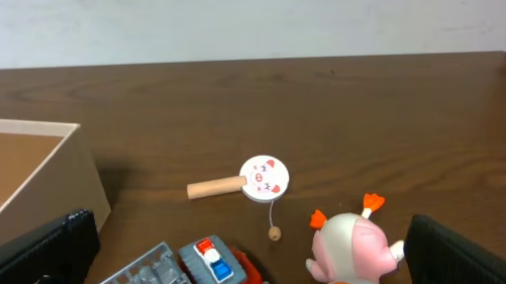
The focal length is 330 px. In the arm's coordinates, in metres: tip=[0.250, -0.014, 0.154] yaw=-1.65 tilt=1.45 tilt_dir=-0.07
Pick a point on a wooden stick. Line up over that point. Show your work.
Wooden stick: at (225, 185)
Where the gripper would land: below the image
Offset right in the image ≈ -0.031 m
Offset up in the image ≈ 0.179 m
Image right, in the arm's axes = (cos(yaw), sin(yaw)) = (cos(-1.65), sin(-1.65)) = (-0.079, -0.997)
Image up, in the arm's axes = (-sin(yaw), cos(yaw)) = (0.997, -0.079)
Move = offset right × image right + offset up × image up = -0.031 × (-0.079, -0.997) + 0.179 × (0.997, -0.079) = (0.181, 0.017) m
New position = tip + move = (0.250, -0.014) + (0.181, 0.017) = (0.431, 0.003) m
Length of the move = √(0.181² + 0.017²) = 0.182 m
Lined up before moving (within 0.02 m)? 0.182 ≥ 0.02, so no
